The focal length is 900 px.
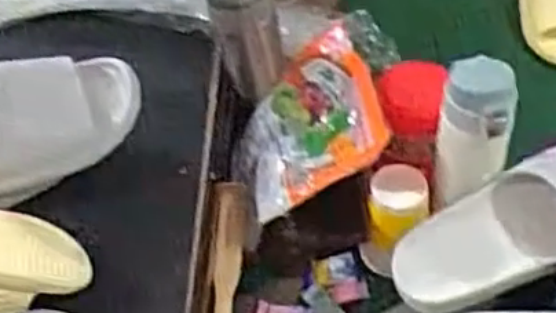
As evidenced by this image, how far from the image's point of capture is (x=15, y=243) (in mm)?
750

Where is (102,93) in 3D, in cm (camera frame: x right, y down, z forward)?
(-16.5, -6.0, 85.8)

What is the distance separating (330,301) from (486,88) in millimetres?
268

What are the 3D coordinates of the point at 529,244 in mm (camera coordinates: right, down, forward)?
(217, 76, 767)

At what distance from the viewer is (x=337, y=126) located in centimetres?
84.4

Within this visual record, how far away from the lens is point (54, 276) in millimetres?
729

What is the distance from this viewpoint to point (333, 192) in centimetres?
83.7

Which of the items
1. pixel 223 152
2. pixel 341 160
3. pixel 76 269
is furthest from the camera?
pixel 223 152

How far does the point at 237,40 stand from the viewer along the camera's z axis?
940 mm

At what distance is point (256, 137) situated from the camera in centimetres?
92.0

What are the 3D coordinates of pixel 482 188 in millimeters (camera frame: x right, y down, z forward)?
(184, 29, 800)

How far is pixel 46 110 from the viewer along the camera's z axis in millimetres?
808

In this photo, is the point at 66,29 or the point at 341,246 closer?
the point at 341,246

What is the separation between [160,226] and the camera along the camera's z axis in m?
0.825

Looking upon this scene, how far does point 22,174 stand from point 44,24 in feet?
0.732

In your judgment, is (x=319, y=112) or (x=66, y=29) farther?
(x=66, y=29)

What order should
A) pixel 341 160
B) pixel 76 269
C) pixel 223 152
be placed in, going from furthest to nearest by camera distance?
pixel 223 152
pixel 341 160
pixel 76 269

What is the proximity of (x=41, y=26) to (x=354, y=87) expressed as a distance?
13.93 inches

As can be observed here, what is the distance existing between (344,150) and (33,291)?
292 millimetres

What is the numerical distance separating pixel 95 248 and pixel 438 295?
311 millimetres

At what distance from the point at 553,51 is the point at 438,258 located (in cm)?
40.7

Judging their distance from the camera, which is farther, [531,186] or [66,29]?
[66,29]

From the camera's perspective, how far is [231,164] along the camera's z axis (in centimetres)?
96.5
